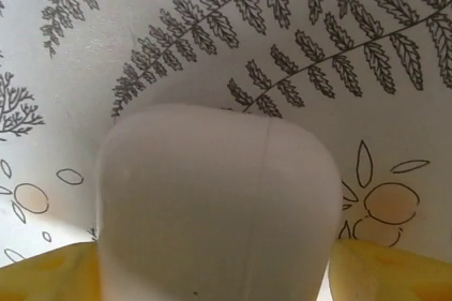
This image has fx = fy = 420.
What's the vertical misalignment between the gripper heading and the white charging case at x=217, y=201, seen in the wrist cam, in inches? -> That's 1 in up, gripper frame.
